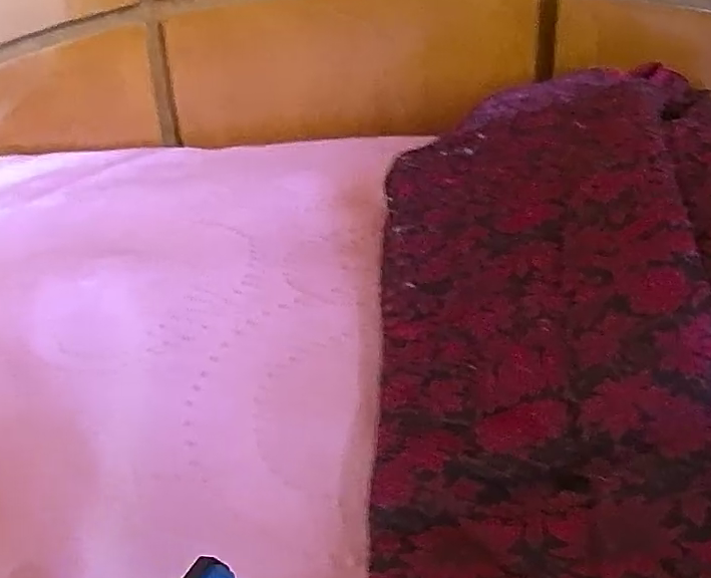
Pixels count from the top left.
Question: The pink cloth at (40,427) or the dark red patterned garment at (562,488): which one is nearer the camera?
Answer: dark red patterned garment

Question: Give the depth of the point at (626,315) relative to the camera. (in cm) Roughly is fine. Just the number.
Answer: 17

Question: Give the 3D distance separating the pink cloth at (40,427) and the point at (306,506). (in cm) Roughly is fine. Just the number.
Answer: 15

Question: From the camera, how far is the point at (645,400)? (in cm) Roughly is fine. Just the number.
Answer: 15

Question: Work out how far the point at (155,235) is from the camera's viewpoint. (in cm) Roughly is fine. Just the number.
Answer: 42

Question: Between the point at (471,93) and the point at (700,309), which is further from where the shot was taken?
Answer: point at (471,93)

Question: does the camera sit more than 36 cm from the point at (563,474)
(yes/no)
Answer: no

